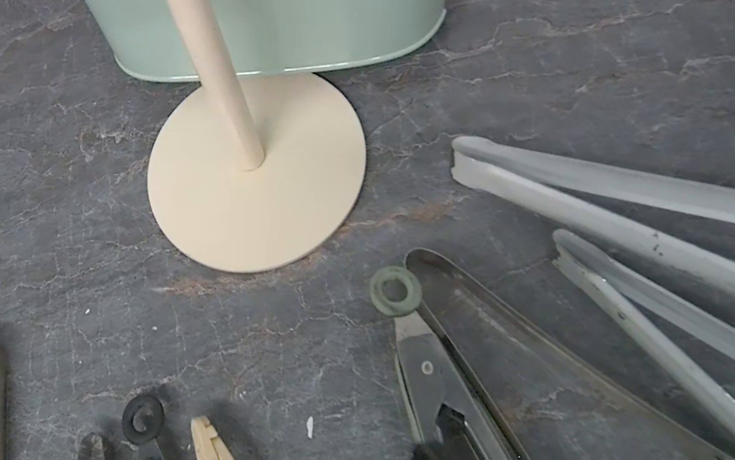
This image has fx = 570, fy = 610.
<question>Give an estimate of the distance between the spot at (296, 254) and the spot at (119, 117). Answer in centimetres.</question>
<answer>A straight line from the spot at (296, 254) to the spot at (119, 117) would be 16.9 cm long.</answer>
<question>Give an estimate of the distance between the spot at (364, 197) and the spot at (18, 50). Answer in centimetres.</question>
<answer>A straight line from the spot at (364, 197) to the spot at (18, 50) would be 32.0 cm long.</answer>
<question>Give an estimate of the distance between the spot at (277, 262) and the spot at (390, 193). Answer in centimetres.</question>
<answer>A straight line from the spot at (277, 262) to the spot at (390, 193) would be 7.5 cm long.</answer>
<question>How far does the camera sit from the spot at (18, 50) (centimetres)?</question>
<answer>The depth at the spot at (18, 50) is 41.0 cm.</answer>
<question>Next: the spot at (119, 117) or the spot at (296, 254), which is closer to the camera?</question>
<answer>Of the spot at (296, 254) and the spot at (119, 117), the one nearer the lens is the spot at (296, 254).</answer>
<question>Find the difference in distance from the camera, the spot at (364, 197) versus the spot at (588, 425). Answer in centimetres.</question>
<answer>Measured from the camera, the spot at (364, 197) sits behind the spot at (588, 425) by 4.6 cm.</answer>
